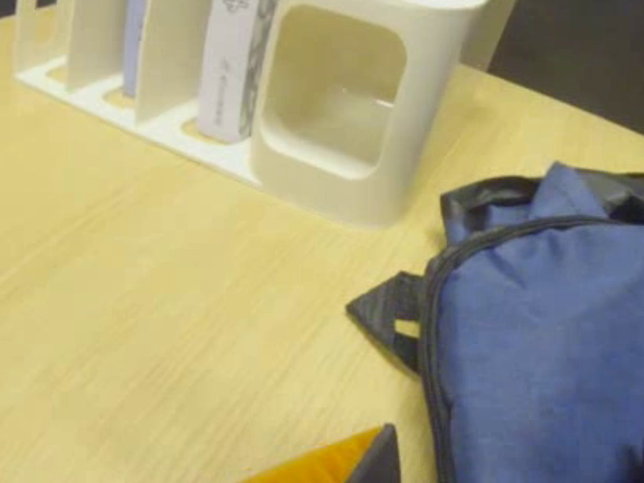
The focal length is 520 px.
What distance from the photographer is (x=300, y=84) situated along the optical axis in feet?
0.989

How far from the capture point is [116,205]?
0.287 m

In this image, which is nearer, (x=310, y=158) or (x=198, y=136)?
(x=310, y=158)

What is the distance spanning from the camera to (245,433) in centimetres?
19.1

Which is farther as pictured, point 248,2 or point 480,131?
point 480,131

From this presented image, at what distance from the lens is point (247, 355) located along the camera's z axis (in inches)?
8.64

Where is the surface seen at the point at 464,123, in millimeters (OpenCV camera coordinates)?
(119, -117, 426)

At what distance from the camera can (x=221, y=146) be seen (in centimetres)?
33.9

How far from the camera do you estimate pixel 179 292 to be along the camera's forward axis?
24.2 cm

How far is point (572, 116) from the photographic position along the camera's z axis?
1.700ft

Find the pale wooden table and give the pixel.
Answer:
(40, 299)

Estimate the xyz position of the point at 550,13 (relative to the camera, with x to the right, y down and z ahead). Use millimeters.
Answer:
(251, -321, 531)

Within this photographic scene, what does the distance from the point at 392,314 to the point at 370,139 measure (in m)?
0.124

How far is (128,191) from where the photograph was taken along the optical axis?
0.980ft

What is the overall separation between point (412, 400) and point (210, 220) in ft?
0.505

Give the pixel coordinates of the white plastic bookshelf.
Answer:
[340,95]

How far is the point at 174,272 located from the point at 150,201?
0.065 m

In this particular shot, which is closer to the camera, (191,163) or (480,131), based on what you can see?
(191,163)

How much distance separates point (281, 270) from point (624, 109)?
1.701 feet
